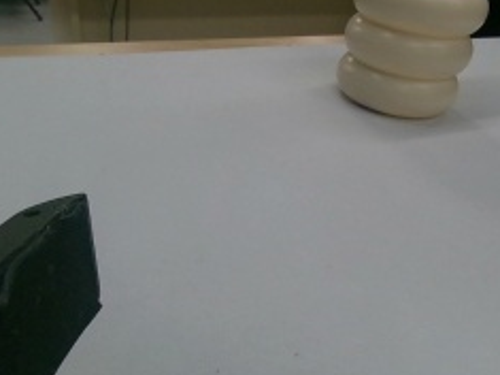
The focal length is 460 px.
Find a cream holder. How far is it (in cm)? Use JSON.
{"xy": [415, 20], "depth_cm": 33.3}
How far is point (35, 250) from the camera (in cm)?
7.0
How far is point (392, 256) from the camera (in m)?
0.227
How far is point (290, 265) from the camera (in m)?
0.213
